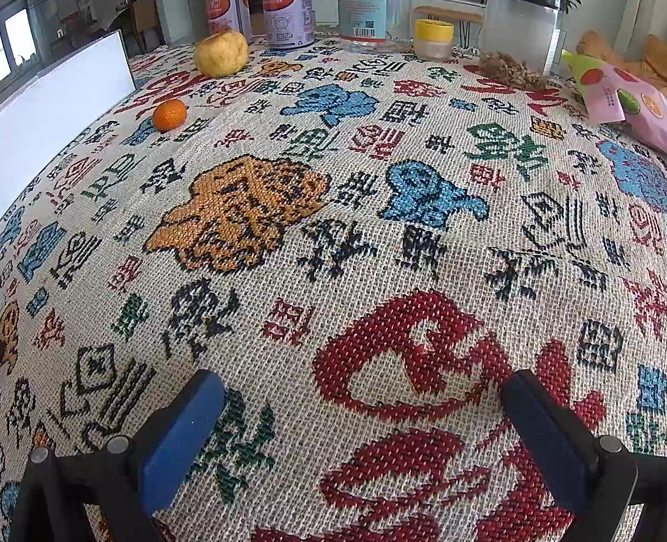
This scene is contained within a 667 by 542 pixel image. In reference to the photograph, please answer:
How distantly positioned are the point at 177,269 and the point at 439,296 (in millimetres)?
118

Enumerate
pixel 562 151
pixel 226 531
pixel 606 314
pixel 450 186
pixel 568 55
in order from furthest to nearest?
pixel 568 55, pixel 562 151, pixel 450 186, pixel 606 314, pixel 226 531

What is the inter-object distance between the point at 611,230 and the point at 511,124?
0.379ft

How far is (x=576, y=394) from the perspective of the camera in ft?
0.306

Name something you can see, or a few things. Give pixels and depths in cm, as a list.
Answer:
- pear (222, 52): 28.1 cm

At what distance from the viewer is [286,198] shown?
169 mm

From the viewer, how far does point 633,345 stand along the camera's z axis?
97 mm

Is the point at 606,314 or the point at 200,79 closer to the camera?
the point at 606,314

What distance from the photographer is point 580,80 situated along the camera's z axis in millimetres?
227

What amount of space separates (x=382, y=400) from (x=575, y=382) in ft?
0.249

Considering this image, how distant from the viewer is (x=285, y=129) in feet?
0.700

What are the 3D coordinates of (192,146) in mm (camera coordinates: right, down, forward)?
(-101, -88, 208)

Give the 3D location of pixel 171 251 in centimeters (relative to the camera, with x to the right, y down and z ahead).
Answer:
(-8.2, -1.0, 15.3)

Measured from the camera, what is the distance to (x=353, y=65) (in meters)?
0.292

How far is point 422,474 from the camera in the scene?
0.286ft

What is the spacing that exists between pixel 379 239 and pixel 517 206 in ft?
0.267

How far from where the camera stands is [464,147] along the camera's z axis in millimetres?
189

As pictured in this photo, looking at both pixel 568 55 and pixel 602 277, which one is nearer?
pixel 602 277
